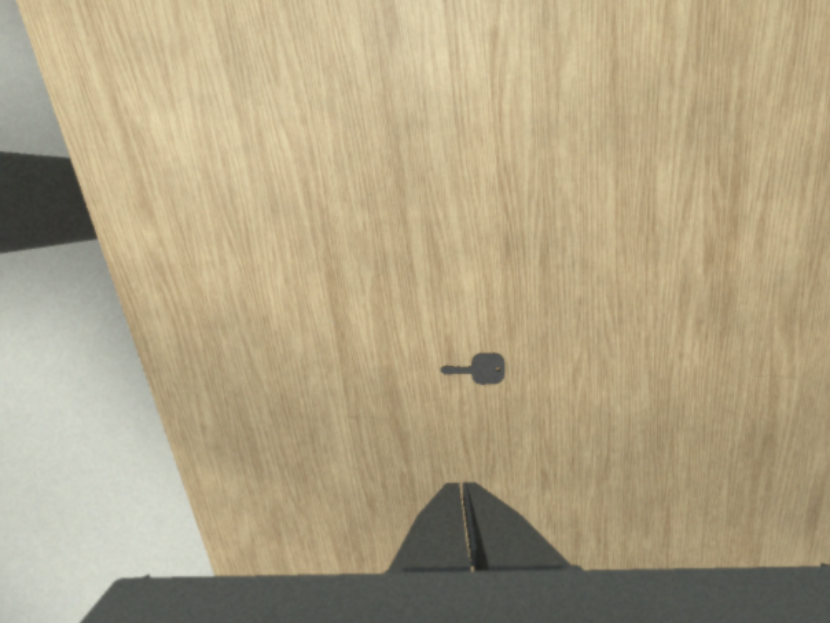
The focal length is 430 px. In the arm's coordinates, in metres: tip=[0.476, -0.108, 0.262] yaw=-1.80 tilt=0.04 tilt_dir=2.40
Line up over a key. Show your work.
Key: at (481, 369)
Going straight down, the gripper lands at: (445, 323)
Error right in the image: about 0.027 m
Error up in the image: about -0.035 m
Image right, in the arm's axes = (cos(yaw), sin(yaw)) = (cos(-1.80), sin(-1.80)) = (-0.227, -0.974)
Image up, in the arm's axes = (-sin(yaw), cos(yaw)) = (0.974, -0.227)
Move = error right * image right + error up * image up = 0.027 * (-0.227, -0.974) + (-0.035) * (0.974, -0.227) = (-0.040, -0.018) m
Goal = tip + move = (0.476, -0.108) + (-0.040, -0.018) = (0.436, -0.126) m
Length of the move = sqrt((-0.040)^2 + (-0.018)^2) = 0.044 m
Lined up before the move (within 0.02 m)? 0.044 >= 0.02, so no
